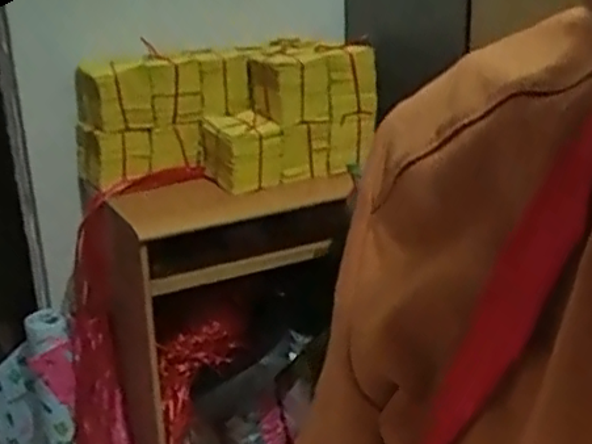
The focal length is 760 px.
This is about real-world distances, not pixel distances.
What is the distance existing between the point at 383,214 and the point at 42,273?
1.904 meters

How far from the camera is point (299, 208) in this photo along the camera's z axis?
1.836m

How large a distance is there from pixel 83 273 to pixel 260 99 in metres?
0.624

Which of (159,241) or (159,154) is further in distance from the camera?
(159,154)

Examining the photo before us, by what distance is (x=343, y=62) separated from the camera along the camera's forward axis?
181.0cm

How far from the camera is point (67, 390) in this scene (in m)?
2.008

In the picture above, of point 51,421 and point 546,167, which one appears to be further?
point 51,421

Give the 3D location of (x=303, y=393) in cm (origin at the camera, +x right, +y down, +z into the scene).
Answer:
(2.2, 47.9, 212.8)

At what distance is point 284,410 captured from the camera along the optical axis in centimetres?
215.1

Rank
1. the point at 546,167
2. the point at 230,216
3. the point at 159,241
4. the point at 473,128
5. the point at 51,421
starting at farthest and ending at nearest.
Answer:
the point at 51,421, the point at 230,216, the point at 159,241, the point at 473,128, the point at 546,167

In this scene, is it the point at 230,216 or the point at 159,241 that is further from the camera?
the point at 230,216

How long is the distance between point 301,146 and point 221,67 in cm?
31.8

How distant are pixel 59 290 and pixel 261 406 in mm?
645

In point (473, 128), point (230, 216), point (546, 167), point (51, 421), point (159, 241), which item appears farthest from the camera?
point (51, 421)

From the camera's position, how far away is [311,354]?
200.8cm

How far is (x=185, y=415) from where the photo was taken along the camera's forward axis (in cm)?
186.0

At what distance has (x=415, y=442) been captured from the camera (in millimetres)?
227

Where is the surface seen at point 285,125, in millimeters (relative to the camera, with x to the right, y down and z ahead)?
(-24, -223, 1762)

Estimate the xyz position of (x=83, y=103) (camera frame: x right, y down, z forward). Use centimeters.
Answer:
(-51.2, -28.6, 181.9)

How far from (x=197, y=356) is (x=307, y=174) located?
547mm

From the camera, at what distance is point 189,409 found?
1.874 m

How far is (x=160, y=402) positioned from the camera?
1849mm

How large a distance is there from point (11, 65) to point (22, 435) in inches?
41.15
